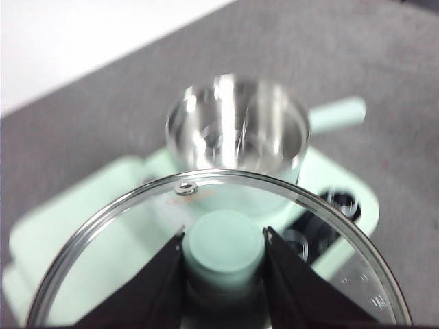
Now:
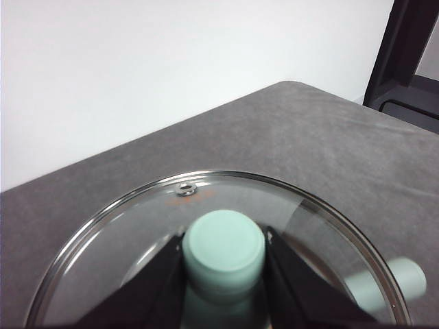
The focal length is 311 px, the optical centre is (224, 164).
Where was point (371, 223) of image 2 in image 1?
[355, 93]
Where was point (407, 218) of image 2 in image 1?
[386, 88]
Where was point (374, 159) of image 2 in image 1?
[370, 42]
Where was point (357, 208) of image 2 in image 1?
[346, 83]
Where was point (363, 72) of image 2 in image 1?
out of view
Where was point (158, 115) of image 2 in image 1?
[177, 14]
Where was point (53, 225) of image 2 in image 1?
[111, 106]
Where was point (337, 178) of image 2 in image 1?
[333, 60]
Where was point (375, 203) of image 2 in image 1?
[362, 78]
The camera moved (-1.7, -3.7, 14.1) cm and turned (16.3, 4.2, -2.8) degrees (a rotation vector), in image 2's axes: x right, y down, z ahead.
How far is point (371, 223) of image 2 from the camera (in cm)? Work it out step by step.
Same point in image 1: (355, 93)
Lens distortion: small
Without the rotation = (355, 93) rotated by (-16.3, -4.2, 2.8) degrees = (327, 189)
Disparity in x = 327 − 371 = -44 px
Pixels from centre = 327 − 224 = 103 px
Depth = (focal length × move right − pixels from centre × move ahead) ÷ disparity = (311 × (-1.7) − 103 × 14.1) ÷ (-44) = (-528.7 − 1452.3) ÷ (-44) = -1981 ÷ (-44) = 45.0 cm
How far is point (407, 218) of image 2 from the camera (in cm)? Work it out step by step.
Same point in image 1: (386, 88)
Lens distortion: small
Without the rotation = (386, 88) rotated by (-16.3, -4.2, 2.8) degrees = (356, 186)
Disparity in x = 356 − 407 = -51 px
Pixels from centre = 356 − 224 = 132 px
Depth = (focal length × move right − pixels from centre × move ahead) ÷ disparity = (311 × (-1.7) − 132 × 14.1) ÷ (-51) = (-528.7 − 1861.2) ÷ (-51) = -2389.9 ÷ (-51) = 46.9 cm
